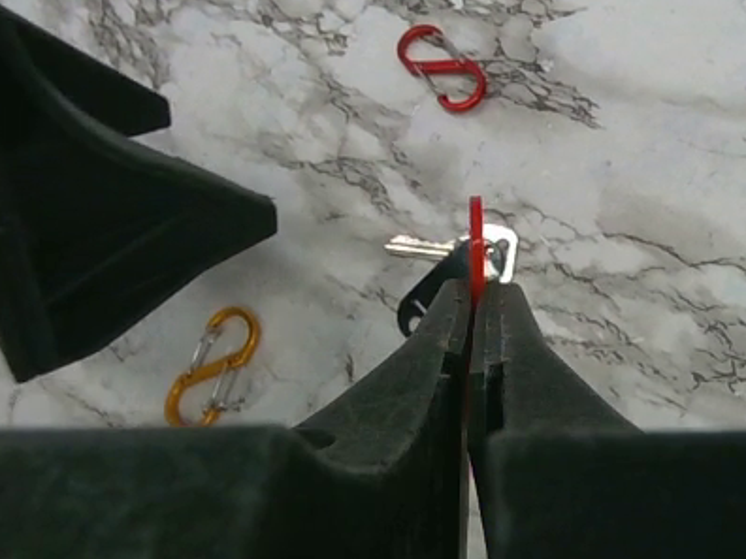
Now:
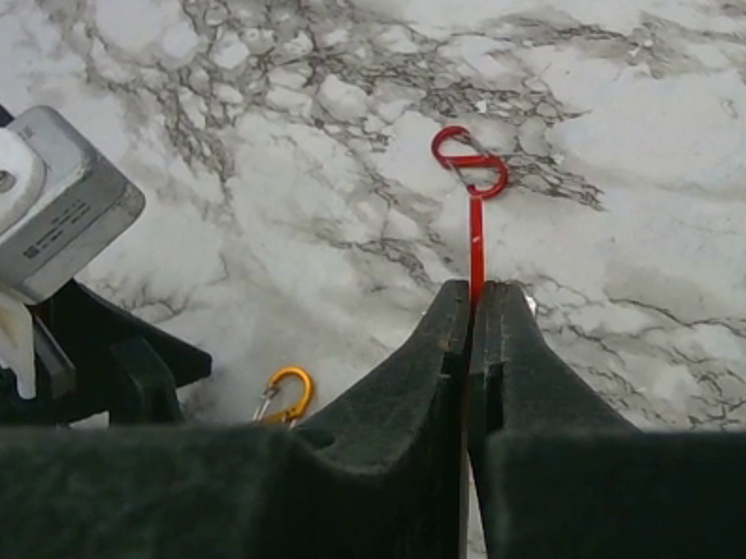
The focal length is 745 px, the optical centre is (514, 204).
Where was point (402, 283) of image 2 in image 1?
[362, 210]
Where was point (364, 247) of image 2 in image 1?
[319, 167]
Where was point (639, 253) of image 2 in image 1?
[639, 179]
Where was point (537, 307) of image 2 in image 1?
[519, 242]
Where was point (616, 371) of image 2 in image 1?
[610, 319]
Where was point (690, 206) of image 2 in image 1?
[701, 124]
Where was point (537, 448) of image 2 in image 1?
on the gripper
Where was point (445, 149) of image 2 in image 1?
[413, 52]
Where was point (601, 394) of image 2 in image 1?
[591, 344]
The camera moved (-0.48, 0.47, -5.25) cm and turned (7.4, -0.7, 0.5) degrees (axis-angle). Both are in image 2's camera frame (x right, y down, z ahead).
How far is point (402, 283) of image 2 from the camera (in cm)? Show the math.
Same point in image 1: (362, 210)
Lens distortion: small
With the camera's turn undone = (362, 210) rotated by (-7.4, 0.7, -0.5) degrees = (371, 308)
Parallax in x = 371 - 402 = -31 px
Pixels from centre = 371 - 514 = -143 px
Depth = (focal length × move right - pixels from centre × move ahead) / parallax = (745 × (-0.48) - (-143) × (-5.25)) / (-31) = (-357.6 - 750.75) / (-31) = -1108.35 / (-31) = 35.8 cm
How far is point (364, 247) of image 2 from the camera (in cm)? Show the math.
Same point in image 1: (319, 167)
Lens distortion: small
With the camera's turn undone = (319, 167) rotated by (-7.4, 0.7, -0.5) degrees = (328, 265)
Parallax in x = 328 - 364 = -36 px
Pixels from centre = 328 - 514 = -186 px
Depth = (focal length × move right - pixels from centre × move ahead) / parallax = (745 × (-0.48) - (-186) × (-5.25)) / (-36) = (-357.6 - 976.5) / (-36) = -1334.1 / (-36) = 37.1 cm
